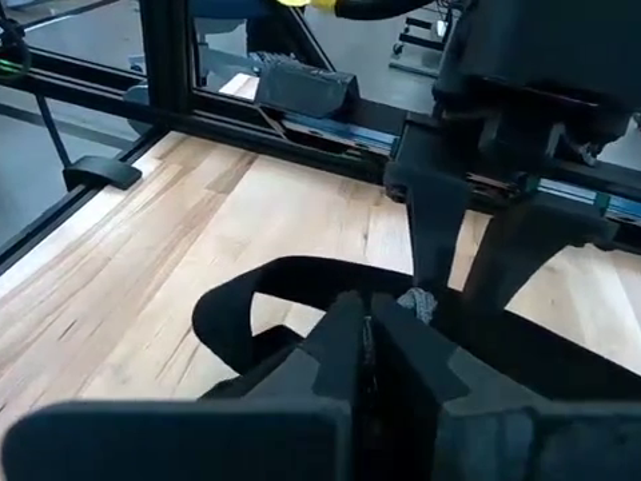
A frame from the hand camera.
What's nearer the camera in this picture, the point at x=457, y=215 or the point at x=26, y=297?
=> The point at x=457, y=215 is nearer the lens.
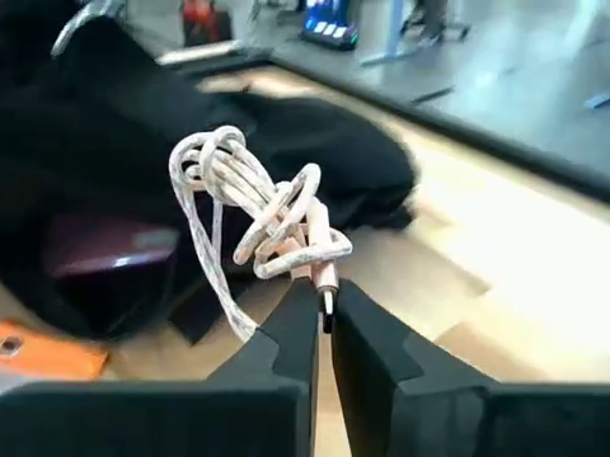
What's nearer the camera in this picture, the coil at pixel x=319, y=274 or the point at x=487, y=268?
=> The coil at pixel x=319, y=274 is nearer the lens.
